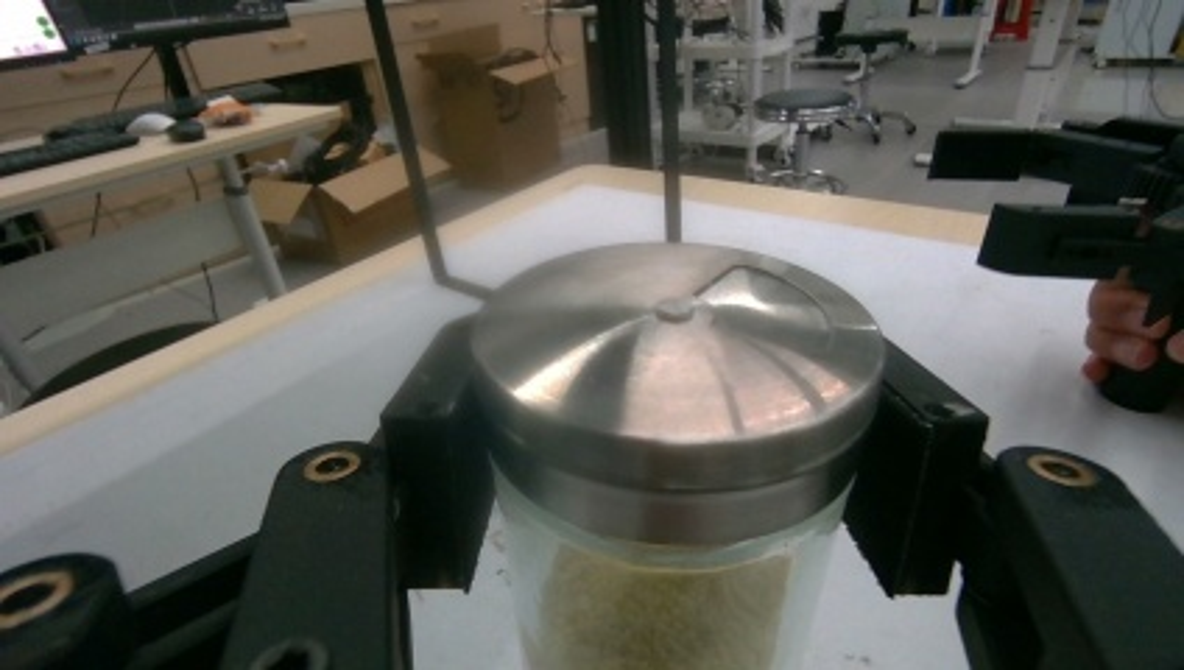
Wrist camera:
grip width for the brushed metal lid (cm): 4.7
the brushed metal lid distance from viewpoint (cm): 7.2
